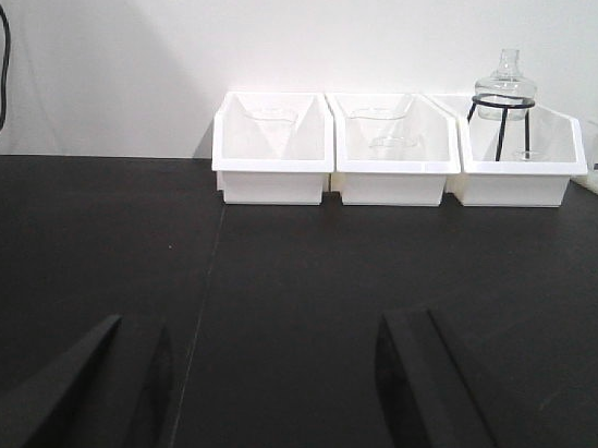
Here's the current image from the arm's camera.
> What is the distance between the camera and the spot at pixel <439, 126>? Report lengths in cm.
73.0 cm
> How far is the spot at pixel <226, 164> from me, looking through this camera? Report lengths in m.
0.663 m
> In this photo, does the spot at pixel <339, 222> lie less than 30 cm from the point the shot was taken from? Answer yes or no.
no
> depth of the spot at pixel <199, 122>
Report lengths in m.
0.858 m
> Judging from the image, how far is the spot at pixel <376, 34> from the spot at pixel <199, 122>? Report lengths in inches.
12.0 in
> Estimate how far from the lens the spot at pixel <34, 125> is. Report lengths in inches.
33.3 in
